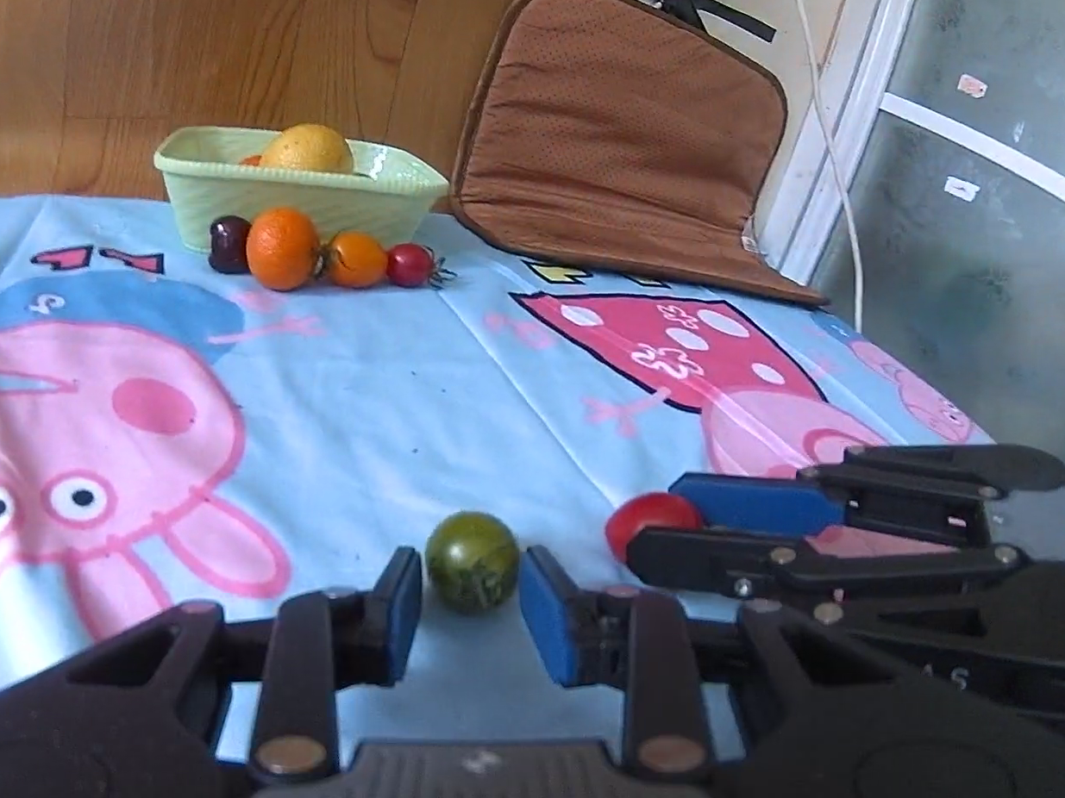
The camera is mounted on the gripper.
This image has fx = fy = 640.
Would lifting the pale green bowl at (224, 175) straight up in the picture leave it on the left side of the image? Yes
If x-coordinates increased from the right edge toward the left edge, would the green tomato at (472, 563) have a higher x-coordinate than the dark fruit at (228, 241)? No
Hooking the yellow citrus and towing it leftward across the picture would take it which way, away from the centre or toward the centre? Away from the centre
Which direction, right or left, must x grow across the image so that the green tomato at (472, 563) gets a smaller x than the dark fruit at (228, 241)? Left
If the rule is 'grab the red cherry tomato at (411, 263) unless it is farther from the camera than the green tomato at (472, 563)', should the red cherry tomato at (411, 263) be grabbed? No
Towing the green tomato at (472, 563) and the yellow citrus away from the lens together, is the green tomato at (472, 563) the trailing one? Yes
